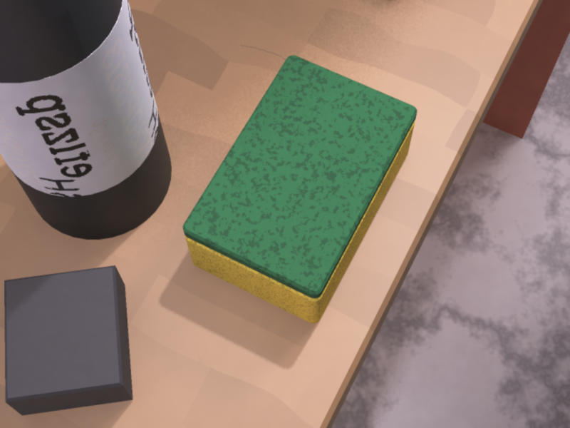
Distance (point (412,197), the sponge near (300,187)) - 0.060 m
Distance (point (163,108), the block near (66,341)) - 0.116 m
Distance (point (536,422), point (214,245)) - 0.976 m
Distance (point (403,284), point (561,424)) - 0.278 m
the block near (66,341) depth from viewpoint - 0.327 m
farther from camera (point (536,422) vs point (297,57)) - Point (536,422)
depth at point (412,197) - 0.375 m
